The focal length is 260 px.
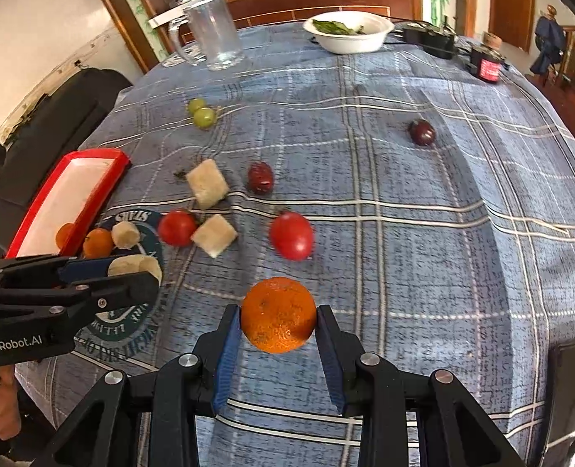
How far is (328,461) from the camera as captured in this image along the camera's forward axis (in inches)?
4.19

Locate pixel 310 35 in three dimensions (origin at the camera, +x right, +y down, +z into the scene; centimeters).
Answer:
(5.5, -43.0, 43.1)

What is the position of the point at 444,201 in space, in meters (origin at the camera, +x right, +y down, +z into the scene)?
(0.129, -0.028, 0.181)

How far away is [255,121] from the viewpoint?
0.890ft

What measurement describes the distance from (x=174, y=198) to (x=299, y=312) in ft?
0.629

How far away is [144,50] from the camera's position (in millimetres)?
1086

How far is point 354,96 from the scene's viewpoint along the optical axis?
268mm

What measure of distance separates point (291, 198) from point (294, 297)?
0.115m

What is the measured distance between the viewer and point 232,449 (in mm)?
116

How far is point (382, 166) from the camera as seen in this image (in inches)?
8.23

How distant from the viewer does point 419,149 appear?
212 millimetres

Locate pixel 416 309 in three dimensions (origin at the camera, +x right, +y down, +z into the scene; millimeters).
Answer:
(84, 48, 146)

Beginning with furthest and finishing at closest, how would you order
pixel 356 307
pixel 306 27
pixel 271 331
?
pixel 306 27 > pixel 356 307 > pixel 271 331

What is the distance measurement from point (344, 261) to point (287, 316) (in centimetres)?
8.0

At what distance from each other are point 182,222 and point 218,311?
75 millimetres

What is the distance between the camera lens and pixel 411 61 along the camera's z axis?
0.299 metres

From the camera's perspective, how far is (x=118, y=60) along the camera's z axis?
1087 mm

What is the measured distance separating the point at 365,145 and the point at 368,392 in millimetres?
212

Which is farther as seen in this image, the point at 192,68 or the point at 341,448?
the point at 192,68

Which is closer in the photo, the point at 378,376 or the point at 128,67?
the point at 378,376

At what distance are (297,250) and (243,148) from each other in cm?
14.6

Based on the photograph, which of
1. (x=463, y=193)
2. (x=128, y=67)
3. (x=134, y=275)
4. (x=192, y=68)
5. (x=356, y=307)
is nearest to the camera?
(x=134, y=275)

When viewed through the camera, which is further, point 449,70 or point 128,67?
point 128,67
